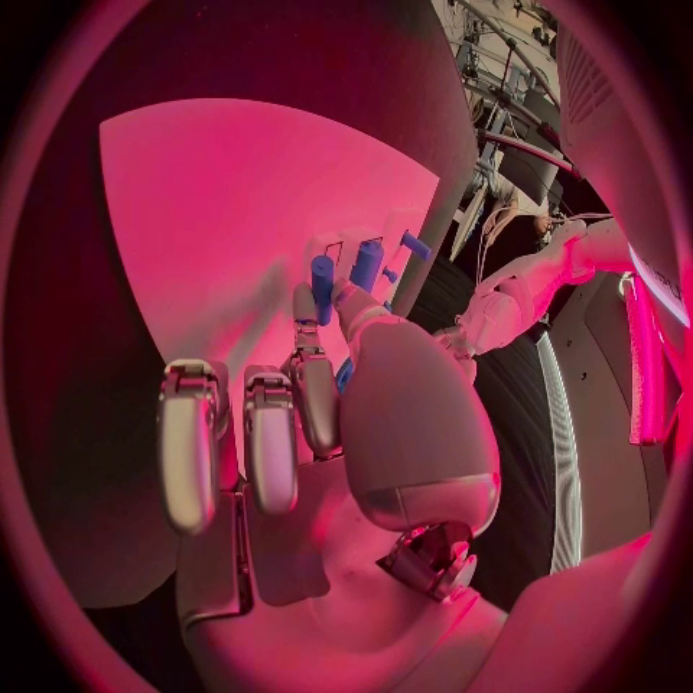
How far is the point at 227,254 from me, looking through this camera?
Roughly 89 mm.
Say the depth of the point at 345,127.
Roughly 99 mm.
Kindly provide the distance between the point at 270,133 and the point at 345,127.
Roughly 58 mm.
